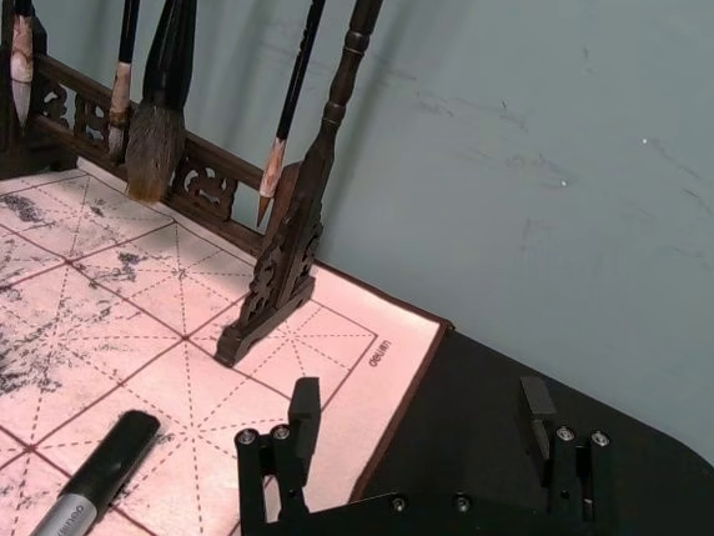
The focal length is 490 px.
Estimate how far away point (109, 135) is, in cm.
33.3
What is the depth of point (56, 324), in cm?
28.7
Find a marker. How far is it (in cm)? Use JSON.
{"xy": [106, 469], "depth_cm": 21.2}
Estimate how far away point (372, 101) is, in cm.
39.5
